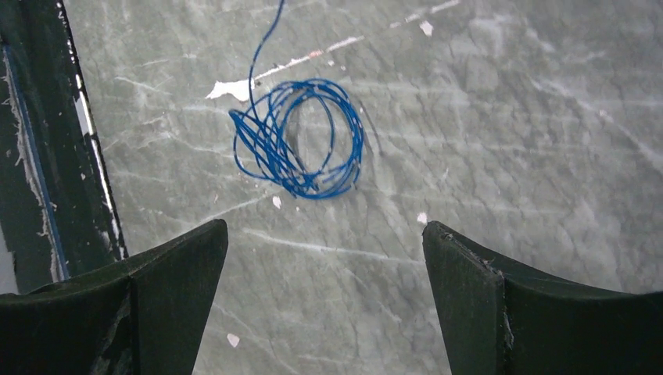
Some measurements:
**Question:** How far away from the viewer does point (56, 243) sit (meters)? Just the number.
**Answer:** 0.275

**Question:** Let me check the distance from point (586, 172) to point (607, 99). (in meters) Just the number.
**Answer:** 0.040

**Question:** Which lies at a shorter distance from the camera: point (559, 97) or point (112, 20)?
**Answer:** point (559, 97)

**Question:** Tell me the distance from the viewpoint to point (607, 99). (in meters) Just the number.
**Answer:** 0.178

